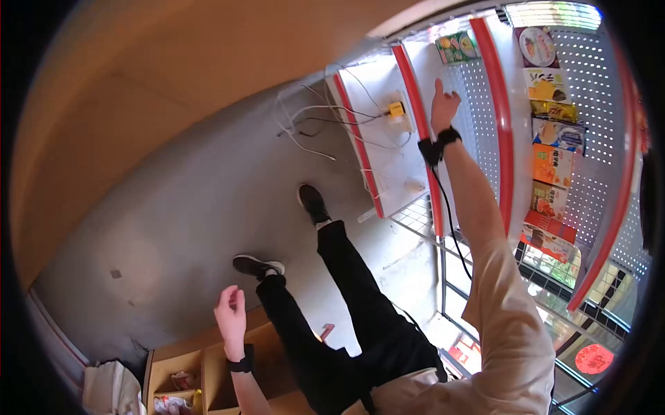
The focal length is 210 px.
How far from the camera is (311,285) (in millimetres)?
1170

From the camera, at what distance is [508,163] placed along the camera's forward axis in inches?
13.85

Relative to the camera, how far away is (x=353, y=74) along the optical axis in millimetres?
738

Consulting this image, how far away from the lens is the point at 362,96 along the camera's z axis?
2.503 feet

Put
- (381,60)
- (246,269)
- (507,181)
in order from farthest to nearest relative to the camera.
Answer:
(246,269) > (381,60) > (507,181)

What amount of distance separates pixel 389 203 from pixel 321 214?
12.74 inches

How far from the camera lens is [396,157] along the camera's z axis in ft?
3.010

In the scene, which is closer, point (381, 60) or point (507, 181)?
point (507, 181)

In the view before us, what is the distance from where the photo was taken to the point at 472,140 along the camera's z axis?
0.678 meters

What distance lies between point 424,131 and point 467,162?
28.9 cm

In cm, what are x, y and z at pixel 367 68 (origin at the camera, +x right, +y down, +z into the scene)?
(14.3, -54.3, 74.6)

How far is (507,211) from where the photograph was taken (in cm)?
41.0

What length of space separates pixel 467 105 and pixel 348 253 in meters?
0.709

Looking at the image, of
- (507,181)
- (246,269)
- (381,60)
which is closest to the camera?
(507,181)

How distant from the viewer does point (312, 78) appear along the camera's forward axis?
2.722ft

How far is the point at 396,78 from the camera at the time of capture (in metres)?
0.777

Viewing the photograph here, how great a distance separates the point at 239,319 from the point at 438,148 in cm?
54.4

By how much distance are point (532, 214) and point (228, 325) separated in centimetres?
93.8

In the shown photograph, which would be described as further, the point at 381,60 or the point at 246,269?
the point at 246,269

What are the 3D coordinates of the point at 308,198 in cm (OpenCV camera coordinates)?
(-10.5, -1.3, 96.7)

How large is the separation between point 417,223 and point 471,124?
0.489m

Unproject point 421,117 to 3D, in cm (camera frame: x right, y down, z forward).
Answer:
(25.9, -24.4, 54.9)
